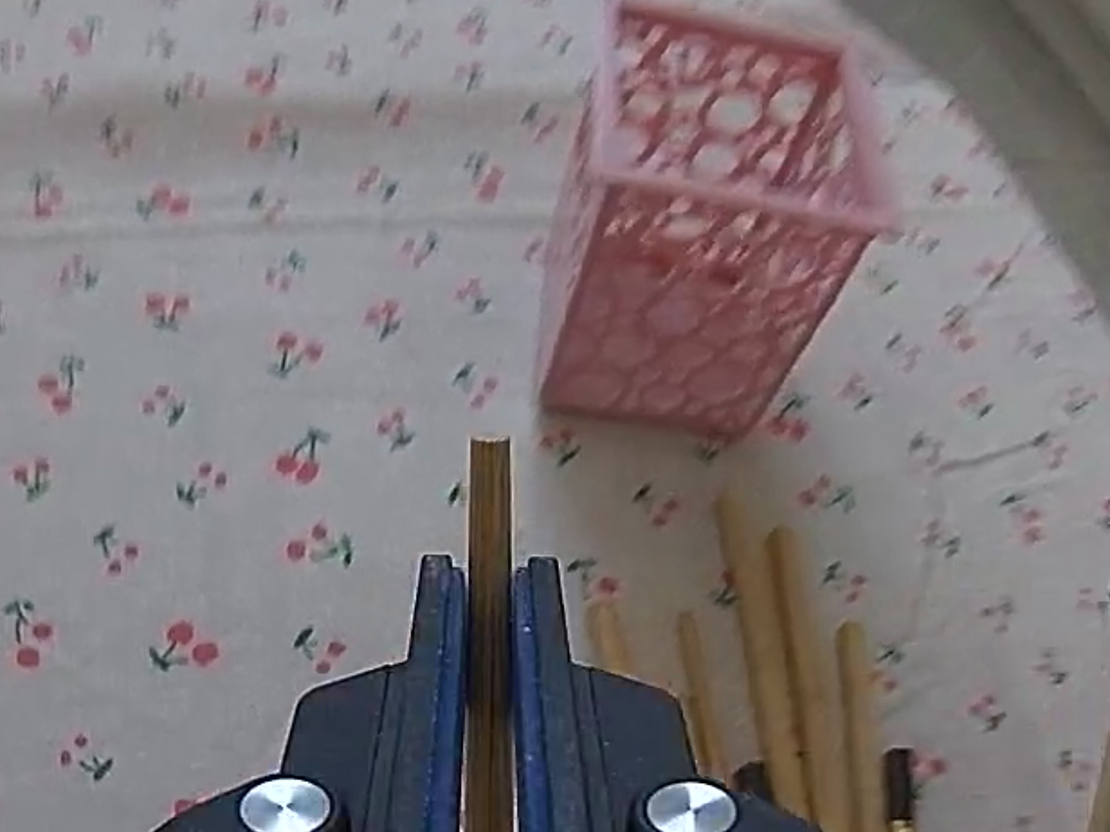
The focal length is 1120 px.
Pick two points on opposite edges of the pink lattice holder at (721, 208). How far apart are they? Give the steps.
True span ≈ 12.1 cm
Edge pixels: (682, 428), (763, 21)
Span in the image = √((763 - 682)² + (428 - 21)²) = 415 px
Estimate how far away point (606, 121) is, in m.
0.264
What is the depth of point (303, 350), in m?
0.331
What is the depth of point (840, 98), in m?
0.294
